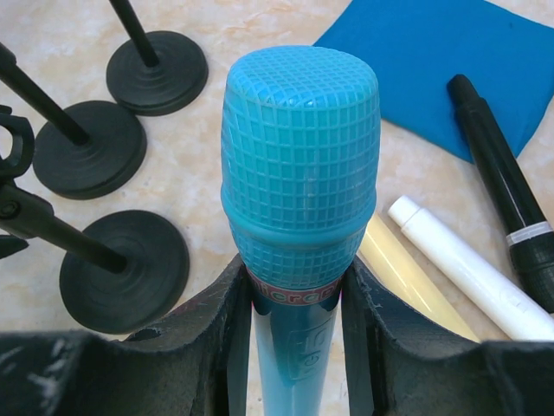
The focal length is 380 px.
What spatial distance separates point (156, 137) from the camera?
0.410 metres

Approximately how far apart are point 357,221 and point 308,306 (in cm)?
3.7

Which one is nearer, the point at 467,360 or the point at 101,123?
the point at 467,360

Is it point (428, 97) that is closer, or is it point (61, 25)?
point (428, 97)

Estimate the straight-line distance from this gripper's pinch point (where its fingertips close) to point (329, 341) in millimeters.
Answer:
33

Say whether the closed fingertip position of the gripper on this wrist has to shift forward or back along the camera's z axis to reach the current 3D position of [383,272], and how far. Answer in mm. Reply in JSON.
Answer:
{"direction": "forward", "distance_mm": 158}

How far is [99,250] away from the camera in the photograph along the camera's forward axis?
29.9 cm

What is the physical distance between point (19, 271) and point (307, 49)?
1.234 ft

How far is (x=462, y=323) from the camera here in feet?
0.904

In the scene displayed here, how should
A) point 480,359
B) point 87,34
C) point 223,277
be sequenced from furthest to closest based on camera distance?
point 87,34 > point 223,277 > point 480,359

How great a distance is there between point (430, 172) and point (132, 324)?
307 mm

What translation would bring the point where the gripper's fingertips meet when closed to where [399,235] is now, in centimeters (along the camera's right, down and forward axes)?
(10.5, 0.4, 19.1)

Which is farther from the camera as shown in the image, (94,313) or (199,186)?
(199,186)

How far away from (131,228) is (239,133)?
0.967 feet

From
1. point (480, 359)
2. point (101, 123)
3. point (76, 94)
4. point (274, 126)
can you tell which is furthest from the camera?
point (76, 94)

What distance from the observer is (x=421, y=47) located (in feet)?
1.298

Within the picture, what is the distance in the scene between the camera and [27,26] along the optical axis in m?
0.493

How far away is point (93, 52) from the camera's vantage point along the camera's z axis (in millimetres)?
467

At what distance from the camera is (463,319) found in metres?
0.306

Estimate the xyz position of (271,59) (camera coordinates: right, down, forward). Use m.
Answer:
(-0.001, -0.036, 0.092)

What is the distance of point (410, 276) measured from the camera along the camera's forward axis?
0.294 meters

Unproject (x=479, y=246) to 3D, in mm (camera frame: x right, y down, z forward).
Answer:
(187, 36, 328)

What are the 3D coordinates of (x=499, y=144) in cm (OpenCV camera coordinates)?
(20.2, -5.8, 32.0)

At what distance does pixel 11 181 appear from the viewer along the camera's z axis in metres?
0.208

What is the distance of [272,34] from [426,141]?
22.7cm

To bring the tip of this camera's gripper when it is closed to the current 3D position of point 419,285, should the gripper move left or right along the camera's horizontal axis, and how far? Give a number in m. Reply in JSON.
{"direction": "right", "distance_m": 0.105}

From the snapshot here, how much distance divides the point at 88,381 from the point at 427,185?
0.363 metres
